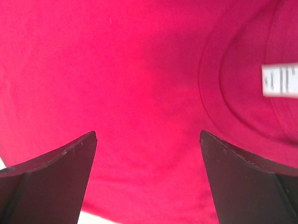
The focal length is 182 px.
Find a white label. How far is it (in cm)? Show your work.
Location: (279, 79)
Endpoints: (280, 64), (280, 96)
Apparent span = 96 - 64 = 32 px
Actual span ≈ 2.9 cm
Depth = focal length · actual span / apparent span = 182 · 2.9 / 32 = 16.5 cm
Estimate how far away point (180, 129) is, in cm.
22.1
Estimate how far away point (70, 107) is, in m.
0.30
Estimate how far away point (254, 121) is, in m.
0.18
